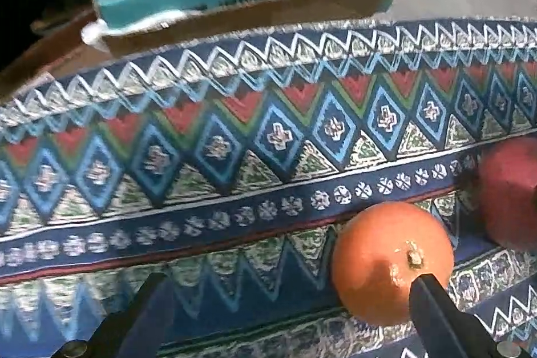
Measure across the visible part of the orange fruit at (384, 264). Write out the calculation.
Physical span ≈ 6.0 cm
Opposite edges: (342, 304), (435, 218)
Span in the image = sqrt((435 - 342)^2 + (304 - 218)^2) = 127 px
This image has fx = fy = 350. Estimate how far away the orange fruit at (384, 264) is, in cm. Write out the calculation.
Distance = focal length * physical span / span in the image = 350 * 6.0 / 127 = 16.5 cm
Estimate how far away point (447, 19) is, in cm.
23.0
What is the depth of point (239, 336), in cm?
17.4
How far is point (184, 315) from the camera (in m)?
0.17
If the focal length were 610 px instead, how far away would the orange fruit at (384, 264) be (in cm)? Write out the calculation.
Distance = focal length * physical span / span in the image = 610 * 6.0 / 127 = 28.8 cm
